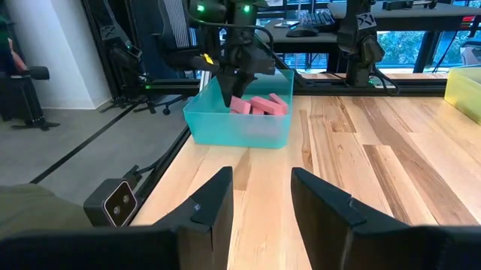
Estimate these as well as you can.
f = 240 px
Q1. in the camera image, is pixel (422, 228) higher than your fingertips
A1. No.

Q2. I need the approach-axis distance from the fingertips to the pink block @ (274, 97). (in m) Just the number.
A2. 0.419

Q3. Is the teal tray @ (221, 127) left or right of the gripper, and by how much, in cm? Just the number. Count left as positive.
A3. 5.2

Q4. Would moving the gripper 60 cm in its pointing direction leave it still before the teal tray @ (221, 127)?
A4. No.

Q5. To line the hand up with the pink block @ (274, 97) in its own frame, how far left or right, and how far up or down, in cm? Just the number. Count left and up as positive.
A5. [-5.1, -5.3]

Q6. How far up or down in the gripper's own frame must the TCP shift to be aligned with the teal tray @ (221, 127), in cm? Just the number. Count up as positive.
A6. -7.9

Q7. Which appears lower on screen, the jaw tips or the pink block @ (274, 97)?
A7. The jaw tips.

